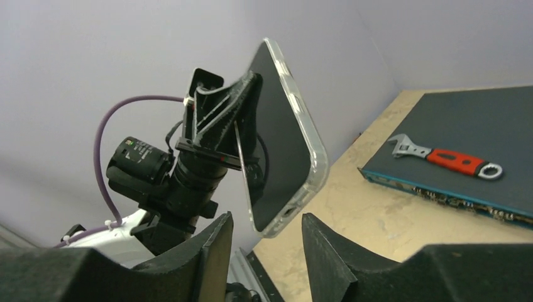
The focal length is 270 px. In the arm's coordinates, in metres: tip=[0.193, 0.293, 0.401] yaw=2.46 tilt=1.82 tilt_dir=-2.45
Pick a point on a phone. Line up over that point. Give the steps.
Phone: pixel (285, 174)
Where the gripper would land: (276, 212)
Error right in the picture ≈ 0.014 m
Error up in the picture ≈ 0.011 m
Picture right, in the arm's axes = (cos(yaw), sin(yaw)) = (cos(2.46), sin(2.46)) = (-0.777, 0.630)
Picture up, in the arm's axes = (-sin(yaw), cos(yaw)) = (-0.630, -0.777)
Move = error right · picture right + error up · picture up = 0.014 · (-0.777, 0.630) + 0.011 · (-0.630, -0.777) = (-0.018, 0.000) m
New position = tip + move = (0.193, 0.293) + (-0.018, 0.000) = (0.175, 0.293) m
Distance to move = √((-0.018)² + 0.000²) = 0.018 m
Lined up before moving (within 0.02 m)? 0.018 < 0.02, so yes
